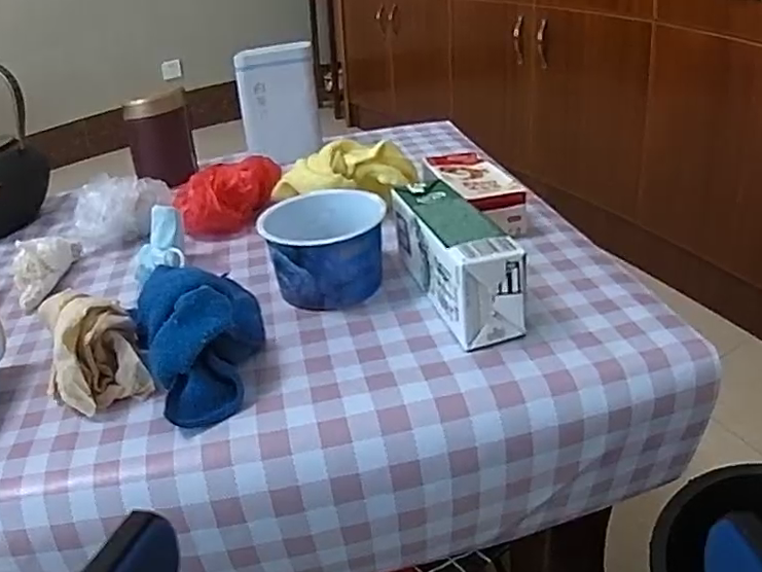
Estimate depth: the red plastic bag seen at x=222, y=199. 18.9 inches
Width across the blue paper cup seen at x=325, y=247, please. 2.7 inches
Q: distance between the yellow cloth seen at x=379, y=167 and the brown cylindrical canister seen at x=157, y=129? 10.7 inches
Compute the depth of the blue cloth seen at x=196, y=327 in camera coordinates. 11.7 inches
